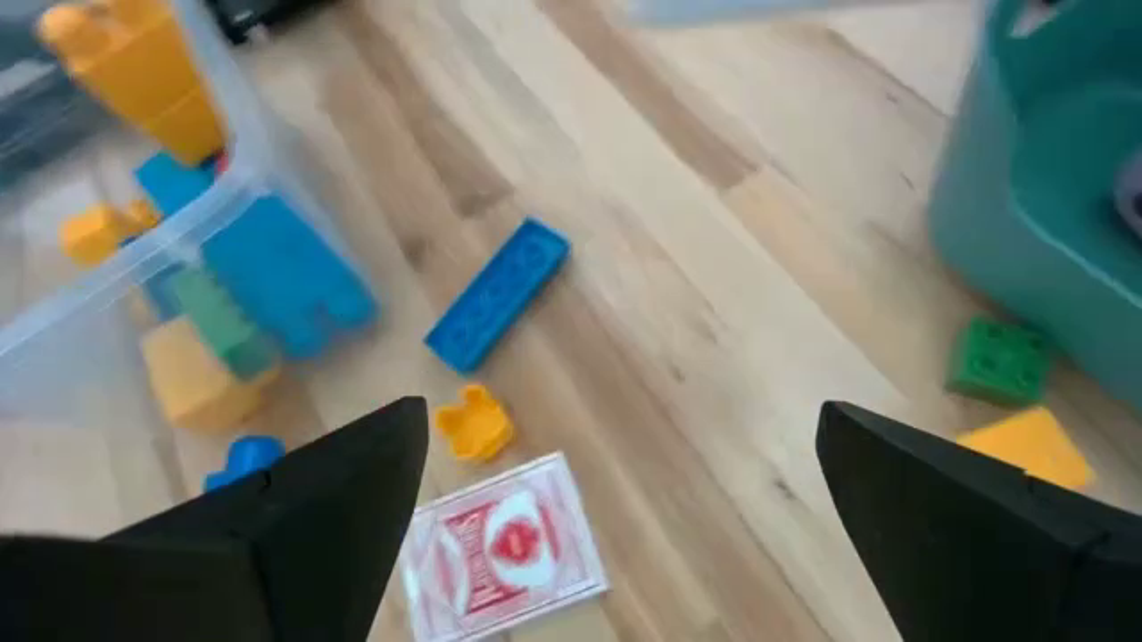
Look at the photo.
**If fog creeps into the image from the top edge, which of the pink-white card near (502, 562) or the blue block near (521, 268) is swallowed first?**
The blue block.

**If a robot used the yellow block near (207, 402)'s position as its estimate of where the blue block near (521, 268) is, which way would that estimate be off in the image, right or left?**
Left.

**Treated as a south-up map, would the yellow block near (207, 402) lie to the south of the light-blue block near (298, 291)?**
No.

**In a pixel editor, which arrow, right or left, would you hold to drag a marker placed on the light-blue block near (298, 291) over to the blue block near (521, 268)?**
Right.

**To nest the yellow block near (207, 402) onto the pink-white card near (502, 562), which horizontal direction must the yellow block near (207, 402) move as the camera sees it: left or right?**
Right.

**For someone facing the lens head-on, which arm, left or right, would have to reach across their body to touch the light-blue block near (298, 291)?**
Left.

